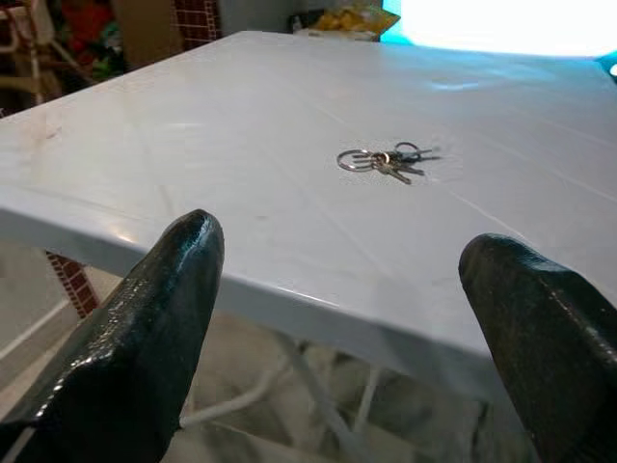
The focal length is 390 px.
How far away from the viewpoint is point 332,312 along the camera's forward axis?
0.216 metres

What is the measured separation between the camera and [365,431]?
2.753 feet

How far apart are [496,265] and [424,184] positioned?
0.253 m

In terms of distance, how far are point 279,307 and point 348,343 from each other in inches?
1.76

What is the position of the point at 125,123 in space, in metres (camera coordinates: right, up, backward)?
(-0.210, 0.119, -0.461)

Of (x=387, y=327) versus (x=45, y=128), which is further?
(x=45, y=128)

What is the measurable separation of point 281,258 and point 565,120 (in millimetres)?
406

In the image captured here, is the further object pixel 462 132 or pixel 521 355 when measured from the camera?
pixel 462 132

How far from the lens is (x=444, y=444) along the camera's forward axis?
2.669ft

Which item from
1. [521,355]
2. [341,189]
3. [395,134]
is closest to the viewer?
[521,355]

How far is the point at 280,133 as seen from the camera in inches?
16.97

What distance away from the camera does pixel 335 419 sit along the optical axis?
68.8cm

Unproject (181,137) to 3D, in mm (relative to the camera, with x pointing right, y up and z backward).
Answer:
(-134, 96, -428)

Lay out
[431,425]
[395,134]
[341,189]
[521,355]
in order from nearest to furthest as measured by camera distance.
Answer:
[521,355], [341,189], [395,134], [431,425]

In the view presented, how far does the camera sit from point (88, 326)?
0.198ft

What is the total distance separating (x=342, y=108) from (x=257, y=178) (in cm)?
20.6

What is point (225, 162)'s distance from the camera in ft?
1.230

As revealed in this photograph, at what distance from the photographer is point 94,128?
0.447 metres

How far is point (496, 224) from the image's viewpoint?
0.917 feet

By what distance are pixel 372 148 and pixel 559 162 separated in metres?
0.173

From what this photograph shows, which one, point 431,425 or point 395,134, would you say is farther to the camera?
point 431,425

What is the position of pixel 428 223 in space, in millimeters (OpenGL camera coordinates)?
(89, 1, -282)
